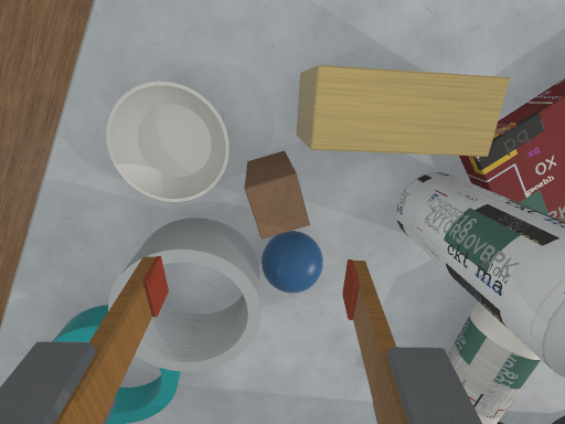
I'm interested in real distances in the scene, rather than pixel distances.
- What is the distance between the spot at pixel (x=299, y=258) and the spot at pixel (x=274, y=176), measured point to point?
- 6.4 cm
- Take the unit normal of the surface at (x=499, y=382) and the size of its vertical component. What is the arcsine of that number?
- 66 degrees
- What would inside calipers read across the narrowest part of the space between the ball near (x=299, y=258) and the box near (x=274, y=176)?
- 2.2 cm
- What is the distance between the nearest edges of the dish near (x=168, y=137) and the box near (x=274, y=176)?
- 1.2 cm
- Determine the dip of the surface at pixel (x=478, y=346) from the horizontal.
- 74 degrees
